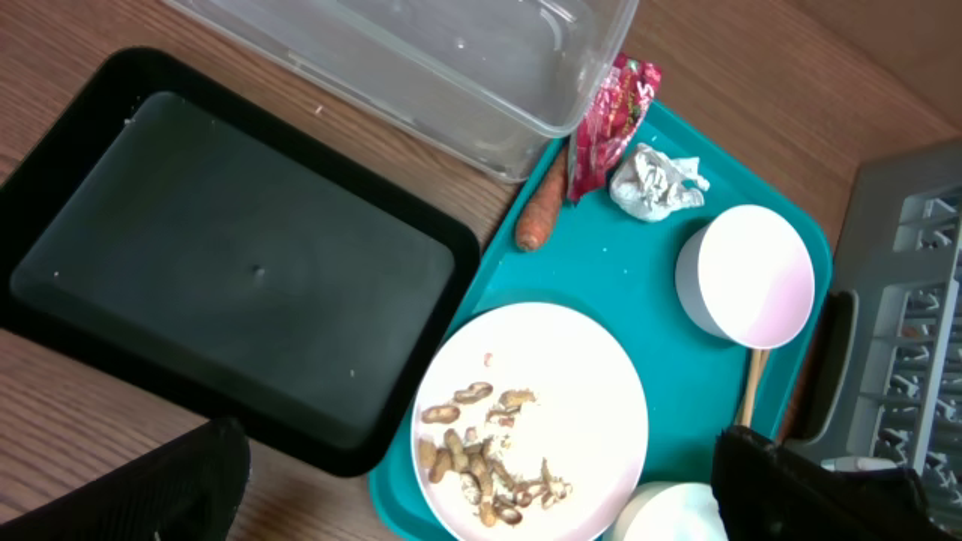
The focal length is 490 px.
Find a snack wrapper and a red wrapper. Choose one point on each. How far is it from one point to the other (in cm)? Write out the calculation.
Snack wrapper: pixel (653, 194), depth ~ 38.8 cm
Red wrapper: pixel (606, 129), depth ~ 40.7 cm
Gap across the image ~ 6.5 cm
Depth gap = 40.7 - 38.8 = 1.9 cm
Total distance = sqrt(gap across the image**2 + depth gap**2) = sqrt(6.5**2 + 1.9**2) = 6.8 cm
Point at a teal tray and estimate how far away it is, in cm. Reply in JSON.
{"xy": [598, 271], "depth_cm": 41.3}
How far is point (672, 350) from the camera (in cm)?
42.3
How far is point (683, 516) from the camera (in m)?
0.363
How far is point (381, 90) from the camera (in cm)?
36.5
